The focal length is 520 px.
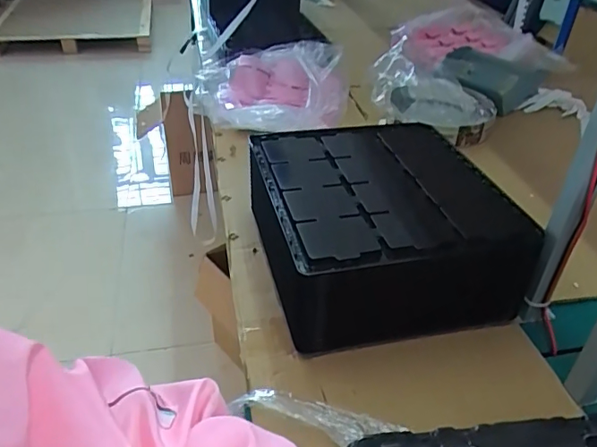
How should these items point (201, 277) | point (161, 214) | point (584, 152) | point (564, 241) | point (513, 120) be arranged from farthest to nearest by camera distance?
point (161, 214), point (201, 277), point (513, 120), point (564, 241), point (584, 152)

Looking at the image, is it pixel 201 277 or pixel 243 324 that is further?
pixel 201 277

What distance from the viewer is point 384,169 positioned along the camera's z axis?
834mm

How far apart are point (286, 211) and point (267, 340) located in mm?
180

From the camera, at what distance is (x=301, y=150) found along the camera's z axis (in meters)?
0.863

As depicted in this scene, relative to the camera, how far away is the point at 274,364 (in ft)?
2.244

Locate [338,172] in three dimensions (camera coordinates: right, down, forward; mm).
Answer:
(64, -81, 814)

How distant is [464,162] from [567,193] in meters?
0.222

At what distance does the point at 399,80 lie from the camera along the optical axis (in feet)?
3.817

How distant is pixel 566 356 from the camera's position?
2.373 feet

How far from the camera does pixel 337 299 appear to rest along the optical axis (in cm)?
63.9

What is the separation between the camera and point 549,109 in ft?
4.790

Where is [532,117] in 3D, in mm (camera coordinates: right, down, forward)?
(633, -287, 1398)

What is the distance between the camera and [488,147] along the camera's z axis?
4.038 feet

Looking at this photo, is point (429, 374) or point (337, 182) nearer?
point (429, 374)

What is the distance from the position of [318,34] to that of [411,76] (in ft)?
2.682

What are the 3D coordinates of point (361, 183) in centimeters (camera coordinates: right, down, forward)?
(9.6, -6.1, 79.2)

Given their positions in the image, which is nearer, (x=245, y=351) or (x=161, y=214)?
(x=245, y=351)

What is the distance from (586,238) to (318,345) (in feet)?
2.296

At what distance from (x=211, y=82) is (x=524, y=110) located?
892 mm

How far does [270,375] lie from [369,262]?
0.199 m

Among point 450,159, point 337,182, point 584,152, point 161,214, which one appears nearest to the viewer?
point 584,152

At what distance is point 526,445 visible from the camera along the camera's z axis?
326 millimetres
